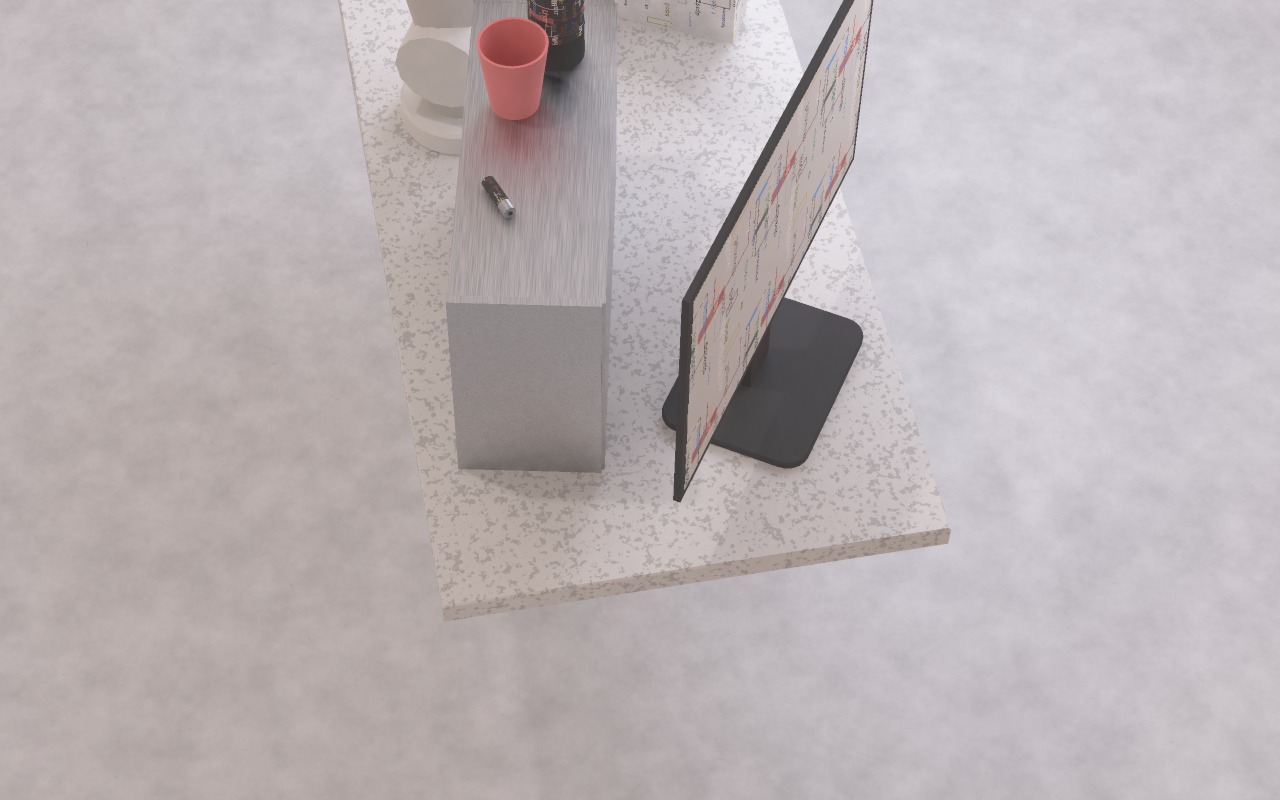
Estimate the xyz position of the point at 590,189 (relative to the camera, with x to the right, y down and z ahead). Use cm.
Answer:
(-5.1, -21.5, 253.9)

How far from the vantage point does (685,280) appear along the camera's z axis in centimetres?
283.4

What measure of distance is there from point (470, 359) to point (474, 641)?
2.728 ft

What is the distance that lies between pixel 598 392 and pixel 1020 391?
1136 mm

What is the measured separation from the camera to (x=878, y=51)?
12.918 feet

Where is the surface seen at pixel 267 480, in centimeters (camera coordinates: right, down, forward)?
(-51.3, 11.1, 341.7)

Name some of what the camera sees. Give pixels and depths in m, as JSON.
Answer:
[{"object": "cup", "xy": [513, 65], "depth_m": 2.605}]

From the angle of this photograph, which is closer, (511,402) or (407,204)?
(511,402)

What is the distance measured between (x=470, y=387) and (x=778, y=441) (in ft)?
1.164

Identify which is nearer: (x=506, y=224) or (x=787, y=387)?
(x=506, y=224)

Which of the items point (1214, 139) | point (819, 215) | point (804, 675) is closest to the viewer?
point (819, 215)

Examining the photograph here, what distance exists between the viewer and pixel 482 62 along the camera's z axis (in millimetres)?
2539

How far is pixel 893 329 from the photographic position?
3.595 metres

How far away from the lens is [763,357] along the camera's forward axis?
2744 millimetres

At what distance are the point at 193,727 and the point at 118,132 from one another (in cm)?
106.5

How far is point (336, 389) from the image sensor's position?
351.4 cm

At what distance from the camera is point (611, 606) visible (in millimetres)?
3301

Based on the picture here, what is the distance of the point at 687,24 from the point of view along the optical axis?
3062mm
